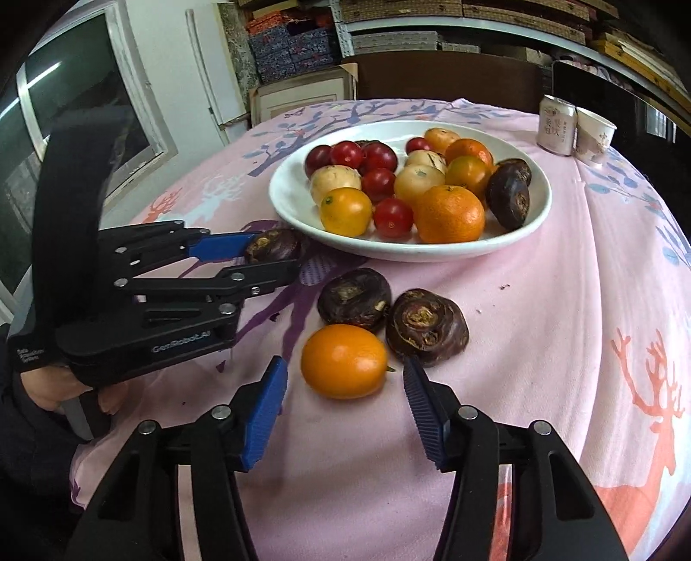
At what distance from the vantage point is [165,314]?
0.09 meters

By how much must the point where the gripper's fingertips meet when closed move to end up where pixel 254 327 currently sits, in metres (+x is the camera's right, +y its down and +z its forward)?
(-0.063, -0.014, 0.040)

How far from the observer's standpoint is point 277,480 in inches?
4.03

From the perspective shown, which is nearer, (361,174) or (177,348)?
(177,348)

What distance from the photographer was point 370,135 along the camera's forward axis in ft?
0.95

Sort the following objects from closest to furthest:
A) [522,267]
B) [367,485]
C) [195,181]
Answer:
[367,485]
[522,267]
[195,181]

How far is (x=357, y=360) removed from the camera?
112mm

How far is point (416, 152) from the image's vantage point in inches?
8.19

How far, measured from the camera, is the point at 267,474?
105mm

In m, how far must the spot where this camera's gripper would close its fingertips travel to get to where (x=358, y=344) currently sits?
0.02

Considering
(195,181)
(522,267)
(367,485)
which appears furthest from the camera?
(195,181)

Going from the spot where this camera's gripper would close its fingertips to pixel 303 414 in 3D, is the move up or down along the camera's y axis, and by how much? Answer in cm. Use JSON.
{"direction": "down", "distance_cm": 2.6}

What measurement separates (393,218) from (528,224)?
91 millimetres

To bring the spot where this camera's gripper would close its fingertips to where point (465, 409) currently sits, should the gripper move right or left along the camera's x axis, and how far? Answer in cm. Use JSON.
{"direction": "right", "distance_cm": 3.7}

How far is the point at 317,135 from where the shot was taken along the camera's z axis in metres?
0.40

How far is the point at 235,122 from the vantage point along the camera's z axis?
3.921ft

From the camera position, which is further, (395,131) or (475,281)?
(395,131)

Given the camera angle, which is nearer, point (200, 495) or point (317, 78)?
point (200, 495)

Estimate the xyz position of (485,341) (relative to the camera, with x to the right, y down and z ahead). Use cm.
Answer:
(7.7, 2.6, 13.3)

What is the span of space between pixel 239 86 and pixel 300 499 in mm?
1738

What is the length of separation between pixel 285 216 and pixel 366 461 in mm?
157

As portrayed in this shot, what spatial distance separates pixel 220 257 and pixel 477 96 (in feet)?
3.87

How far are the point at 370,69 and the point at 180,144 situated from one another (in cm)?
99.0

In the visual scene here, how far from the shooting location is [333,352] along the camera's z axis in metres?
0.11

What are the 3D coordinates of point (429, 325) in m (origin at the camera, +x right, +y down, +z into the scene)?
(0.040, 0.015, 0.125)

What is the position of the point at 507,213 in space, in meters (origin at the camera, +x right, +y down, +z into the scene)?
(0.105, -0.053, 0.146)

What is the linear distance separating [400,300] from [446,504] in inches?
4.10
